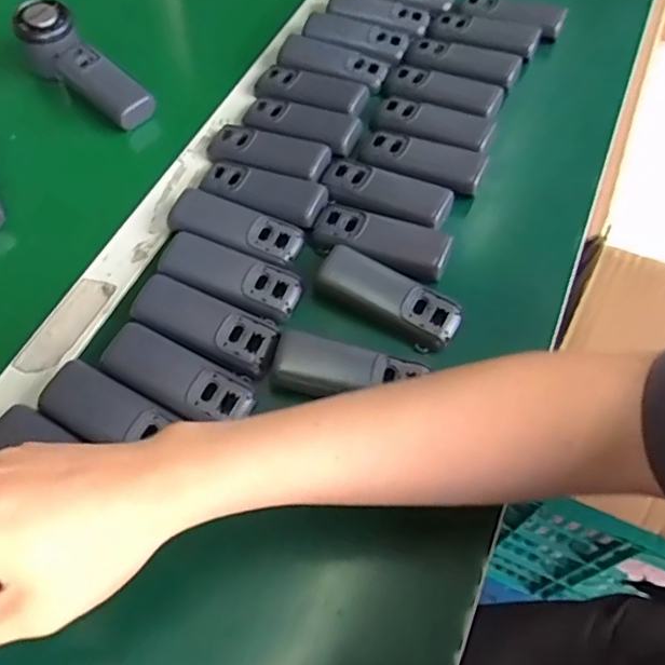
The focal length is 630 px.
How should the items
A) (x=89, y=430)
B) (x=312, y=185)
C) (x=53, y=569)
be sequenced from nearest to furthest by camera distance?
(x=53, y=569), (x=89, y=430), (x=312, y=185)

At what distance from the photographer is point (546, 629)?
523 mm

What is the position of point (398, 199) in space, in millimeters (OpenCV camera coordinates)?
(52, -106, 498)

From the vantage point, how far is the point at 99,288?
0.462 metres

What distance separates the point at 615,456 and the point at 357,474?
12.7cm

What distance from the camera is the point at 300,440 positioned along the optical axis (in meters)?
0.306

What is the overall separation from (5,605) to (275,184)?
13.73 inches

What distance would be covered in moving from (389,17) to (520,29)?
4.98 inches

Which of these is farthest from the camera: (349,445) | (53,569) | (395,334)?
(395,334)

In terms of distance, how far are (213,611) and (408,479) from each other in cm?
25.2

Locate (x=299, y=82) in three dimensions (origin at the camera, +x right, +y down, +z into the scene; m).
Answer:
(-0.030, -0.229, 0.564)

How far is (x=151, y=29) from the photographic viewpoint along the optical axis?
1079 millimetres

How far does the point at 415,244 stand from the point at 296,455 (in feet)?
0.747

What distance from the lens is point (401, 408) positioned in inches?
12.67

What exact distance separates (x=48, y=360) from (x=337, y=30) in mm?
419

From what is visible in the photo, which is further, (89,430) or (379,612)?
(379,612)

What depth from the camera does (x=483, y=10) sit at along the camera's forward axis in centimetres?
62.4

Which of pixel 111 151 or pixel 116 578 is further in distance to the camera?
pixel 111 151

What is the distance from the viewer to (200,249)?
46.7 cm

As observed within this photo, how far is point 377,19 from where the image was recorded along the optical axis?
0.620m

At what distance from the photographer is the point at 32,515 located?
0.864 feet

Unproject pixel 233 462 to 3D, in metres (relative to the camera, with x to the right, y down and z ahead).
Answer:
(-0.047, 0.061, 0.294)

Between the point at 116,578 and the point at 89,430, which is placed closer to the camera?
the point at 116,578
